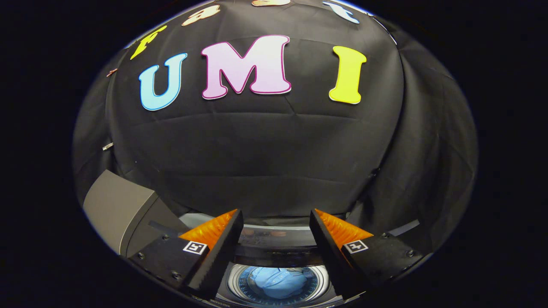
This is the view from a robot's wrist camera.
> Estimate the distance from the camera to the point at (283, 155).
20.2 inches
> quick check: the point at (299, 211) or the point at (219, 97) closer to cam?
the point at (219, 97)
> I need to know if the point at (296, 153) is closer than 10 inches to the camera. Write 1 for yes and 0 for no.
0
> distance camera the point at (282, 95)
15.8 inches
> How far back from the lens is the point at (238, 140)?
19.1 inches
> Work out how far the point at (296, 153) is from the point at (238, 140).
8.7 inches
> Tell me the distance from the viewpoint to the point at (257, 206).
25.3 inches
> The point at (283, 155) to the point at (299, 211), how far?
14.8 inches
